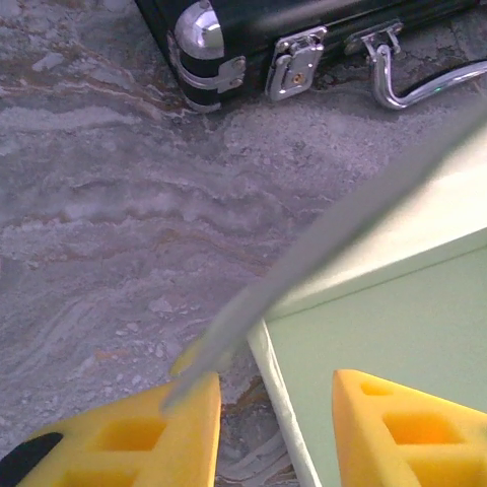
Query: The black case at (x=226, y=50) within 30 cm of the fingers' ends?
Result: yep
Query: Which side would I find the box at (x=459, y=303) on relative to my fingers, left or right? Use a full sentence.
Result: Aligning the TCP with the box at (x=459, y=303) requires a shift to the right.
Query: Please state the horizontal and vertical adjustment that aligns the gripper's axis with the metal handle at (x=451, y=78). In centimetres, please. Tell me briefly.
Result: The gripper should go 10.4 cm right and 5.9 cm up.
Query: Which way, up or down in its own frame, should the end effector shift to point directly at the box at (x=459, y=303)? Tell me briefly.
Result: It's down in the gripper's frame.
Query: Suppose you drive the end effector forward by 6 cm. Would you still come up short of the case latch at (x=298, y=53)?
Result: yep
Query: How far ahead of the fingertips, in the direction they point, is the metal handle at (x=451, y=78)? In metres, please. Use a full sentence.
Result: Ignoring sideways offset, the metal handle at (x=451, y=78) is ahead of the fingertips along the gripper's pointing direction by 0.184 m.
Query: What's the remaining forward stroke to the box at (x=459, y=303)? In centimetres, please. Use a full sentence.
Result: Along where the gripper points, the separation between its tips and the box at (x=459, y=303) is 11.0 cm.
